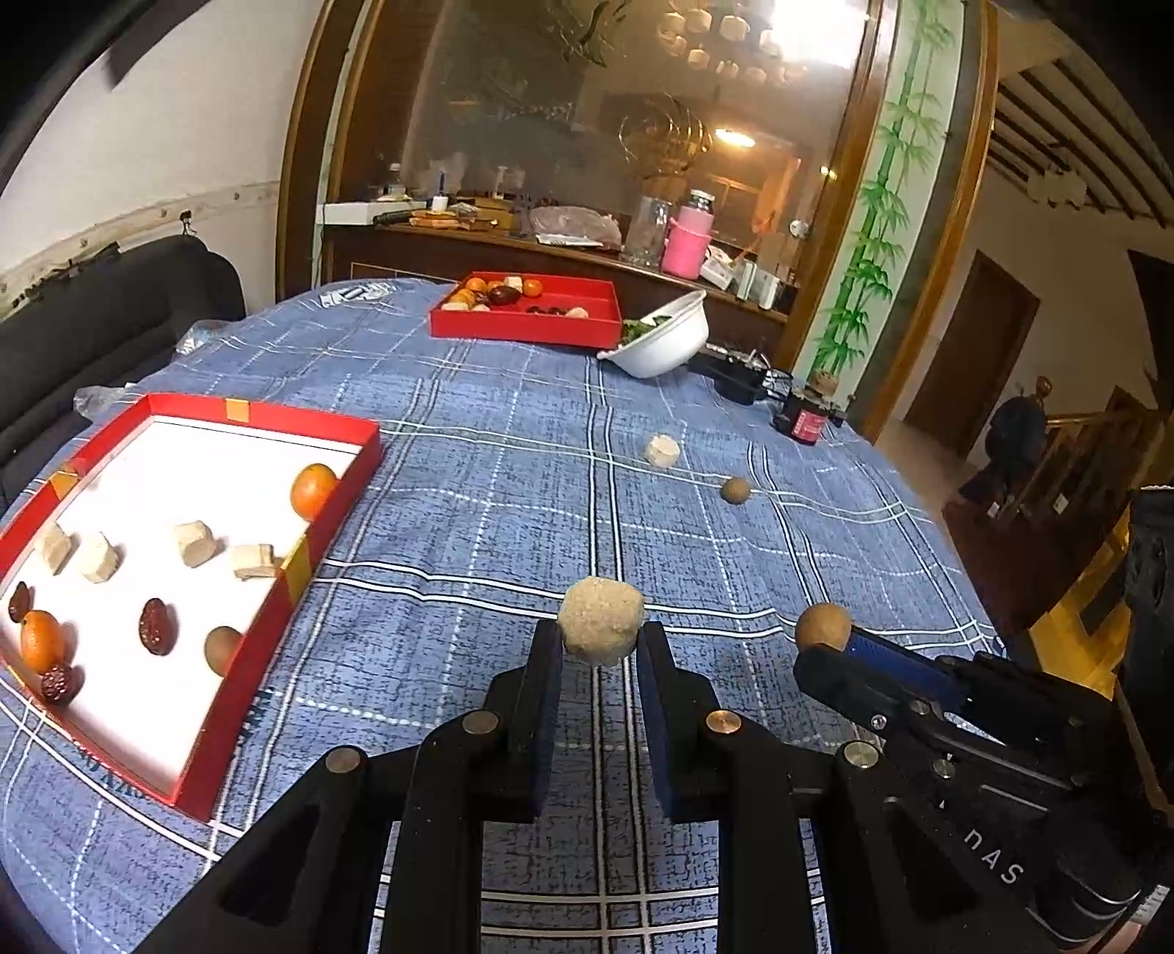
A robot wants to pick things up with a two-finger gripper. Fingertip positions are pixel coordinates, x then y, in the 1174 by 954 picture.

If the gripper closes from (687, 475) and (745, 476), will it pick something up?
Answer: No

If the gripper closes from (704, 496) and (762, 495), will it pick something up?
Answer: Yes

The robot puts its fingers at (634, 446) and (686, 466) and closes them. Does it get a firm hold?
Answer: Yes

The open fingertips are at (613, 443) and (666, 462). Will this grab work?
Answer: No

